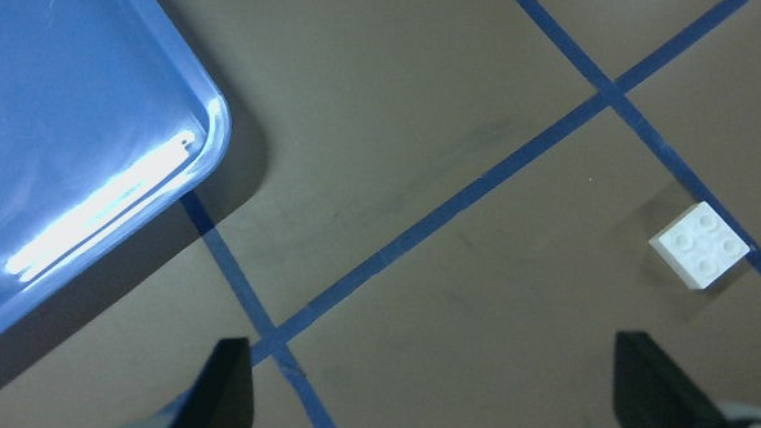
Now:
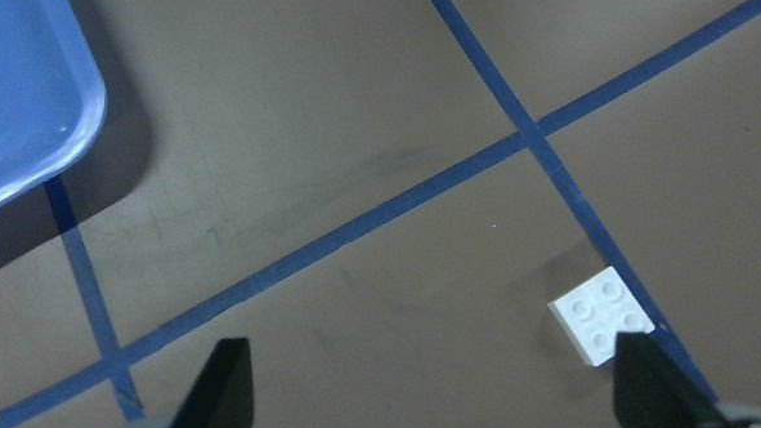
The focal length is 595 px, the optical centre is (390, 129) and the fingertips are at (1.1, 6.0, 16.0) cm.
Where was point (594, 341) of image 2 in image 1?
[699, 267]
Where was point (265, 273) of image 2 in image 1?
[392, 247]
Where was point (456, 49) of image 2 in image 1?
[529, 24]
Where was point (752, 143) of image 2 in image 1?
out of view
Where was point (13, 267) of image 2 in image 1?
[165, 270]
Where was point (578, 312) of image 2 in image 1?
[681, 244]
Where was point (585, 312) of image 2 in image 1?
[687, 244]
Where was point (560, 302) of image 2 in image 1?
[664, 238]
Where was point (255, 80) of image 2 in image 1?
[350, 77]
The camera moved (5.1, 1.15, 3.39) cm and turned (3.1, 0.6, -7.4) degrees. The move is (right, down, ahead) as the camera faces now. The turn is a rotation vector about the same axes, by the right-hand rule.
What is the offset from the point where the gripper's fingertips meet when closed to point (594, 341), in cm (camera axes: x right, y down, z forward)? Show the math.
Same point in image 1: (699, 267)
Lens distortion: small
Without the rotation = (699, 267) rotated by (-3.1, -0.6, 7.4) degrees = (673, 339)
Disparity in x = 673 − 594 = 79 px
Pixels from centre = 673 − 390 = 283 px
Depth = (focal length × move right − pixels from centre × move ahead) / disparity = (595 × 5.1 − 283 × 3.39) / 79 = (3034.5 − 959.37) / 79 = 2075.13 / 79 = 26.3 cm
Right of the camera = (x − centre x) × depth / focal length = (594 − 390) × 26.3 / 595 = 9.0 cm
Down from the camera = (y − centre y) × depth / focal length = (341 − 129) × 26.3 / 595 = 9.4 cm
From the fingertips = (right, down, depth) − fingertips = (9.0, 9.4, 26.3) − (1.1, 6.0, 16.0) = (7.9, 3.4, 10.3) cm
Would closing now pinch that exact spot? no
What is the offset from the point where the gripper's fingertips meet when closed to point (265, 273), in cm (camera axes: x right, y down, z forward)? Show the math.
Same point in image 1: (392, 247)
Lens distortion: small
Without the rotation = (392, 247) rotated by (-3.1, -0.6, 7.4) degrees = (368, 280)
Disparity in x = 368 − 265 = 103 px
Pixels from centre = 368 − 390 = -22 px
Depth = (focal length × move right − pixels from centre × move ahead) / disparity = (595 × 5.1 − (-22) × 3.39) / 103 = (3034.5 − (-74.58)) / 103 = 3109.08 / 103 = 30.2 cm
Right of the camera = (x − centre x) × depth / focal length = (265 − 390) × 30.2 / 595 = -6.3 cm
Down from the camera = (y − centre y) × depth / focal length = (273 − 129) × 30.2 / 595 = 7.3 cm
From the fingertips = (right, down, depth) − fingertips = (-6.3, 7.3, 30.2) − (1.1, 6.0, 16.0) = (-7.4, 1.3, 14.2) cm
Would closing now pinch that exact spot? no
